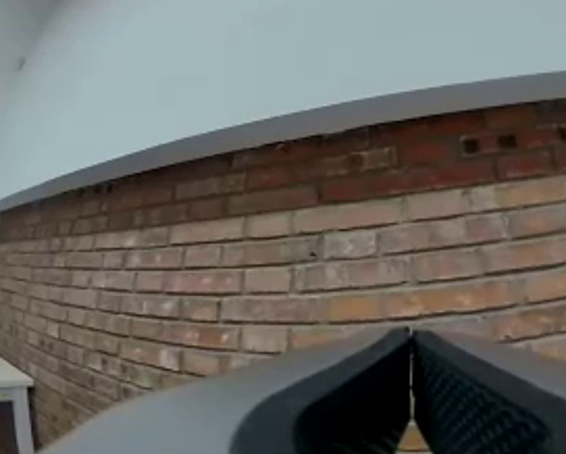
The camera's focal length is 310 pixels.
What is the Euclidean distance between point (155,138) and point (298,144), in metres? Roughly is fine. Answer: roughly 0.34 metres
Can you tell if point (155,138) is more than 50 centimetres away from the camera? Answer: yes
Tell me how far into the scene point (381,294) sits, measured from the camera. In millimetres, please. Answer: roughly 556 millimetres
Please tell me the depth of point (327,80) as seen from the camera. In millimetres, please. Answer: roughly 550 millimetres
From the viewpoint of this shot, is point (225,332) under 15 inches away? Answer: no
